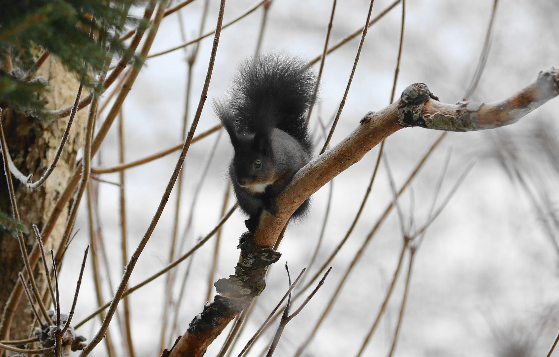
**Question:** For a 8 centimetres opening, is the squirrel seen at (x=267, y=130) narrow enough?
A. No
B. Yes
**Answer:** A. No

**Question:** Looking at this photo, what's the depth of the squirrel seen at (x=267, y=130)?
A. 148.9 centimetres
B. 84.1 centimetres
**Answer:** B. 84.1 centimetres

